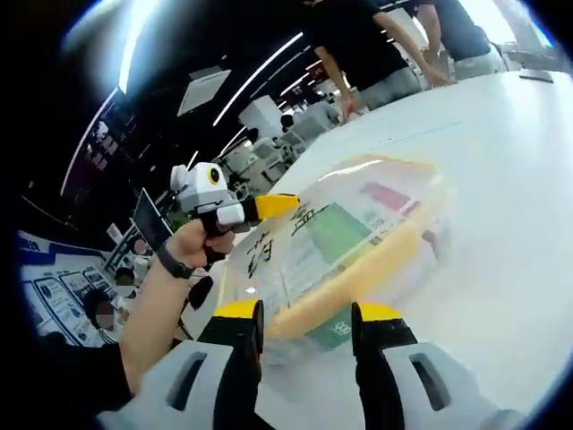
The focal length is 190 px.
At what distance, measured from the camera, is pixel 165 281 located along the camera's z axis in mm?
220

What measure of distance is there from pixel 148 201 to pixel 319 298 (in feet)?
2.48

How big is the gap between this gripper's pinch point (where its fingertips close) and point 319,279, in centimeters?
2.0

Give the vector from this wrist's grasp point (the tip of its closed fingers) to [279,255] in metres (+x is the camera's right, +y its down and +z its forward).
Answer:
(-0.035, -0.021, 0.040)

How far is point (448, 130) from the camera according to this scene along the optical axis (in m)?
0.30

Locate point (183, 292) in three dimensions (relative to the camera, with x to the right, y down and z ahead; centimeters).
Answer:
(-19.8, 12.0, 24.1)

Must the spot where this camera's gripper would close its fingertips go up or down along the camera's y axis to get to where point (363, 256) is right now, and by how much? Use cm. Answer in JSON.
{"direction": "up", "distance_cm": 3.2}

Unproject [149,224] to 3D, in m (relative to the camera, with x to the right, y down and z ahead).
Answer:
(-0.663, 0.028, 0.603)

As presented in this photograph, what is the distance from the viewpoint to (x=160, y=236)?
61.1 centimetres

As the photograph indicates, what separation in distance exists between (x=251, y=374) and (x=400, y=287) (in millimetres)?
159

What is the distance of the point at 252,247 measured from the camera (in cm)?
21.9

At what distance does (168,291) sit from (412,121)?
712 mm

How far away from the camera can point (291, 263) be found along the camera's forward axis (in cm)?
14.7

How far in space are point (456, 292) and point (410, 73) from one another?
1155mm

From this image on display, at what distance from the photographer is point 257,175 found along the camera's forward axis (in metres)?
4.26

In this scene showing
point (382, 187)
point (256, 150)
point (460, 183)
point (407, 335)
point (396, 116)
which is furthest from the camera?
point (256, 150)

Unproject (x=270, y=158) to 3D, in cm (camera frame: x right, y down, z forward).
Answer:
(-63.9, -108.5, 329.4)

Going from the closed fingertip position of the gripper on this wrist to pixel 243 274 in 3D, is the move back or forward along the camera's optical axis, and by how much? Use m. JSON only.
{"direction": "forward", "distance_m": 0.053}

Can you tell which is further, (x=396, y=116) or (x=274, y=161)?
(x=274, y=161)

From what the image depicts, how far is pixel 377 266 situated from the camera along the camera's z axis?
4.36 inches

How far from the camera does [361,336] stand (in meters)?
0.07

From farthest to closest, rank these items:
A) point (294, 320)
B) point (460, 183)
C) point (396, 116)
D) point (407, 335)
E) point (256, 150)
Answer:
point (256, 150)
point (396, 116)
point (460, 183)
point (294, 320)
point (407, 335)

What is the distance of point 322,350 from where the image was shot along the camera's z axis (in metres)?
0.16

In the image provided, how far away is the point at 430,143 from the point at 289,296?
15.56 inches

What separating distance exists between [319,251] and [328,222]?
32mm

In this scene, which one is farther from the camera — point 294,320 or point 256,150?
point 256,150

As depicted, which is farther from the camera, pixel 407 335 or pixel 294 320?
pixel 294 320
